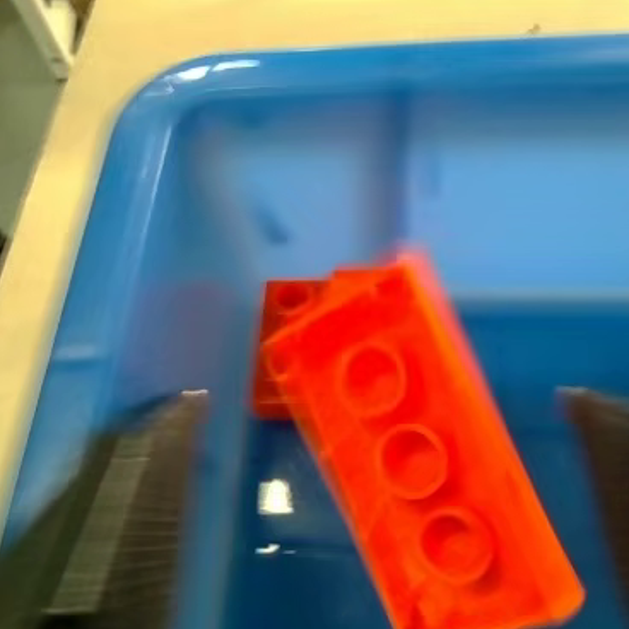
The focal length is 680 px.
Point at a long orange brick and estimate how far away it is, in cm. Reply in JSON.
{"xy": [424, 472], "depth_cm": 11.4}
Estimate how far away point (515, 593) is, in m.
0.105
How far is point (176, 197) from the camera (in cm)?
12.0
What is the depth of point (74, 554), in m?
0.064
